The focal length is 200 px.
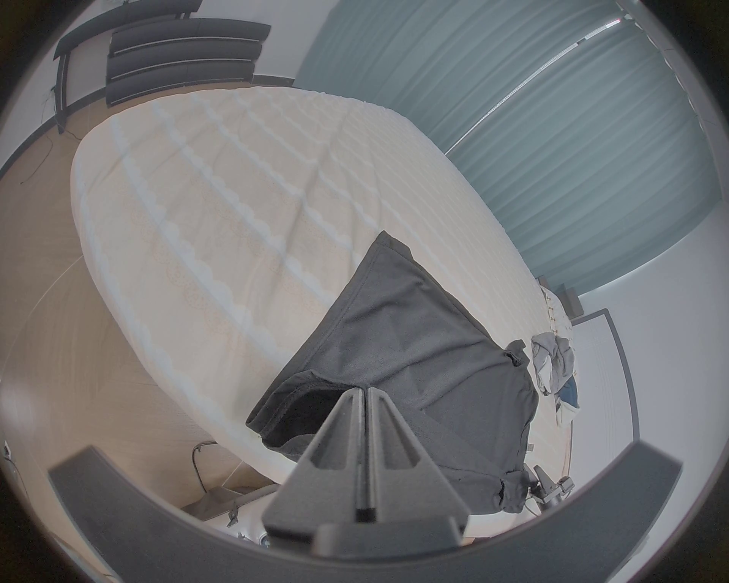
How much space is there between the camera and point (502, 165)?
1.083 m

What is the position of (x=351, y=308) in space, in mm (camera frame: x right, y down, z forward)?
(-14, 18, 211)

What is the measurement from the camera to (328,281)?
0.218 m

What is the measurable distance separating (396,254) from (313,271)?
5.03 inches

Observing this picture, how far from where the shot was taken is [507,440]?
0.289 metres

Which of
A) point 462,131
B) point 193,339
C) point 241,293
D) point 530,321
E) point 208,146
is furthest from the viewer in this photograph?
point 462,131

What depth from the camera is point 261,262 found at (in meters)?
0.181

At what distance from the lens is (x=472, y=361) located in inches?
11.72

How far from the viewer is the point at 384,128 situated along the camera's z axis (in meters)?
0.578

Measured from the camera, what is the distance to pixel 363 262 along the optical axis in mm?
251

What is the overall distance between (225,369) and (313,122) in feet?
1.595

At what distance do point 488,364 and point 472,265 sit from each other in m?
0.259

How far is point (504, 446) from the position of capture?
278mm

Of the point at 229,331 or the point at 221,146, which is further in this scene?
the point at 221,146

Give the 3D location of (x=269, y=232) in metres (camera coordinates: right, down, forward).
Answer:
(-0.103, -0.064, 0.196)

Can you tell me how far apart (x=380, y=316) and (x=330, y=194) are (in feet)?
0.629

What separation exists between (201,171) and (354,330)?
10.39 inches

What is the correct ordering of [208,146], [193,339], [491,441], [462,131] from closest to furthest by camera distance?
[193,339] < [208,146] < [491,441] < [462,131]

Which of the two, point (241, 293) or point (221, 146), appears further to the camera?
point (221, 146)

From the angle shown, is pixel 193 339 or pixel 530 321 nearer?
pixel 193 339

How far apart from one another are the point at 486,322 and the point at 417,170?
476 mm

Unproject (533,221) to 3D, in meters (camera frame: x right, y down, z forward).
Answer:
(1.331, -0.550, 1.198)

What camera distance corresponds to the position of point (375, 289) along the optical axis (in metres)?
0.239
